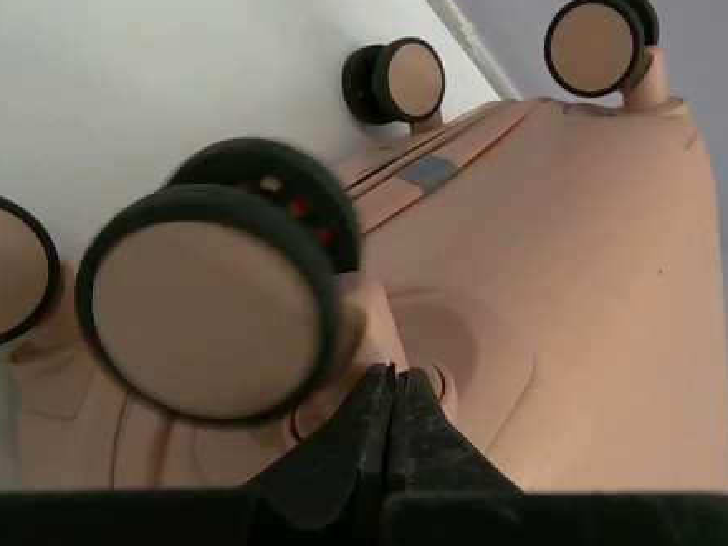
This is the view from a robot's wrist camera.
Query: Does the surface at (426, 28) appear deeper in the image than the surface at (52, 27)? Answer yes or no.
Result: Yes.
Query: Does the surface at (98, 113) appear deeper in the image than the surface at (369, 101)? Answer yes or no.
Result: No.
Query: Does the surface at (349, 81) appear deeper in the image than the surface at (252, 315)? Answer yes or no.
Result: Yes.
Query: How far is the surface at (426, 28) from the surface at (187, 27)?
Result: About 23.6 cm.
